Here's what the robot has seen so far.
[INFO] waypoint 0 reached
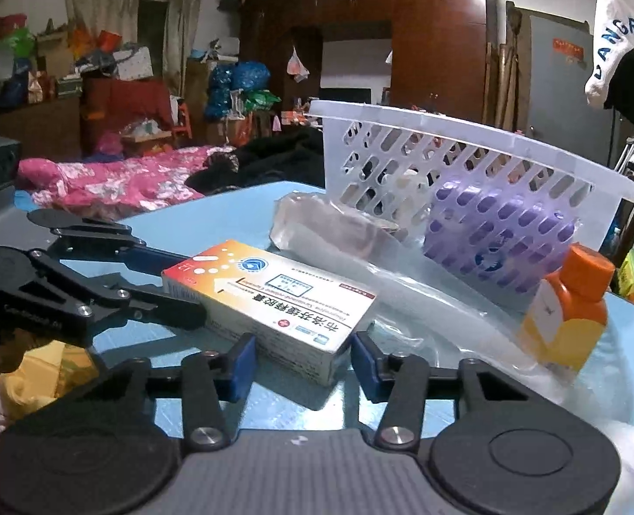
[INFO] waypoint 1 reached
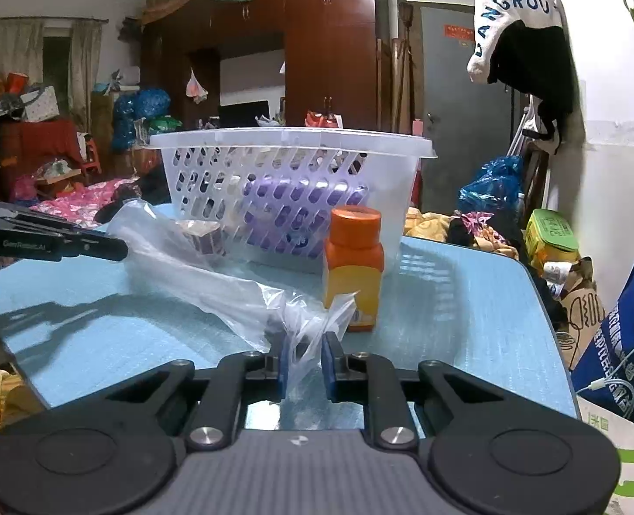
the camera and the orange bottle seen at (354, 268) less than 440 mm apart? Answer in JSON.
{"estimate": true}

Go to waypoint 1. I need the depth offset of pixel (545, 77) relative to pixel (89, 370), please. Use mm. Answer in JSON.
{"estimate_mm": 698}

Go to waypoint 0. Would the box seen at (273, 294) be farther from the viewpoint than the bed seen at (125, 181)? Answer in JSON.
{"estimate": false}

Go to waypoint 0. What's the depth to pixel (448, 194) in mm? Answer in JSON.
{"estimate_mm": 226}

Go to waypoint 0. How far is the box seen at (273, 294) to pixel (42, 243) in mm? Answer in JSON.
{"estimate_mm": 154}

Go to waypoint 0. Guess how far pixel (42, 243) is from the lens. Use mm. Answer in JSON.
{"estimate_mm": 152}

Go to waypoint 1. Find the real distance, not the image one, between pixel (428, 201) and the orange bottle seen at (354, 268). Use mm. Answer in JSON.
{"estimate_mm": 2586}

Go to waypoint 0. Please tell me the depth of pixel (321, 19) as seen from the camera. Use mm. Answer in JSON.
{"estimate_mm": 2424}

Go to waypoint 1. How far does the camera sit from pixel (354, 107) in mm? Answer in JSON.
{"estimate_mm": 2275}

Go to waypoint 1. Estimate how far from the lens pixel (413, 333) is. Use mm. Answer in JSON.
{"estimate_mm": 218}

